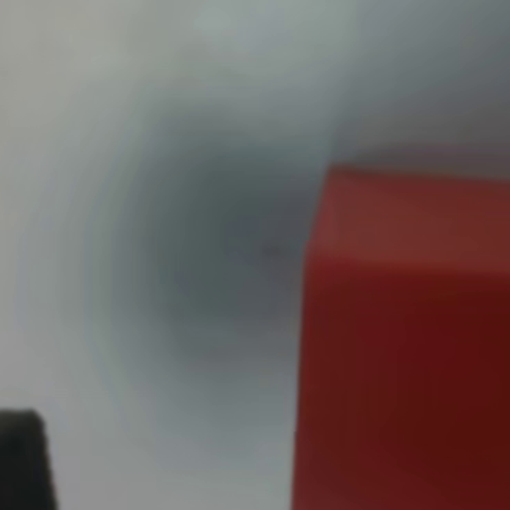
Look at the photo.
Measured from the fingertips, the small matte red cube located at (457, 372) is 0.014 m away.
